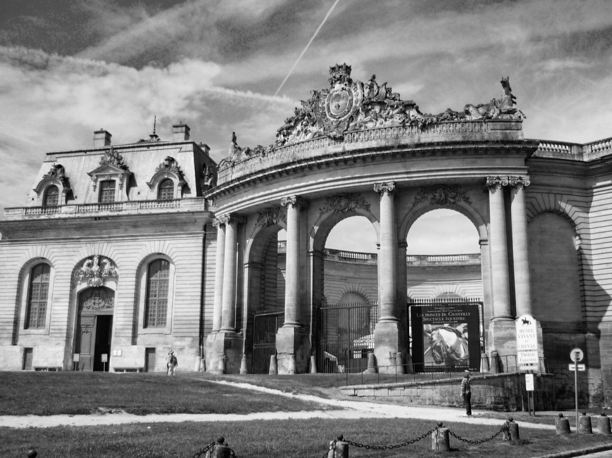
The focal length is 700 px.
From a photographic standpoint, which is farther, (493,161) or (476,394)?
(493,161)

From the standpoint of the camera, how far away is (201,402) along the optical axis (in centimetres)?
2419

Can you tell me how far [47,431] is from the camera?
53.7 ft

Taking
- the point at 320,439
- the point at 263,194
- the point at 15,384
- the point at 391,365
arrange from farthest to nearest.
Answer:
the point at 263,194, the point at 391,365, the point at 15,384, the point at 320,439

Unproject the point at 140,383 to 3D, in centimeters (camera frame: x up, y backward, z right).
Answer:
(-632, -2880, -677)

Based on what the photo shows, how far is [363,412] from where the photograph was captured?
25492mm

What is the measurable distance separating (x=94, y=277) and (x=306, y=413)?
3091cm

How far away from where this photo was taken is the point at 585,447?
1864cm

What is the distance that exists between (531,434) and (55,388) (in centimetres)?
1608

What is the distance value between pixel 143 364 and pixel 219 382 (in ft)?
54.0

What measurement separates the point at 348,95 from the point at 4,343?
100 feet

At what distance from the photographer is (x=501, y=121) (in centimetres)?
3813

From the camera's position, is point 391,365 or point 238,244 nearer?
point 391,365

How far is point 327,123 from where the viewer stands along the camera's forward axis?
137 ft

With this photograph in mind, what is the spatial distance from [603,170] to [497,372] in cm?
1420

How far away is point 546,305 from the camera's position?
3836cm

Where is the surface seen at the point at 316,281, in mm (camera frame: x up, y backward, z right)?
(-3102, -41473, 628)

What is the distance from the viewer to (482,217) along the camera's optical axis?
126ft

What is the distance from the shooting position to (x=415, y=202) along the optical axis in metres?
39.4

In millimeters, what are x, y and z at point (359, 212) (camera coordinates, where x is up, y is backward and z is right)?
(979, -40525, 3100)

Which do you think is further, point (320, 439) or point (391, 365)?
point (391, 365)

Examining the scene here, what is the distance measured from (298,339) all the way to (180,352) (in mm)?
11719

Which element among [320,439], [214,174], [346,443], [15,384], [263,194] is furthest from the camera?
[214,174]
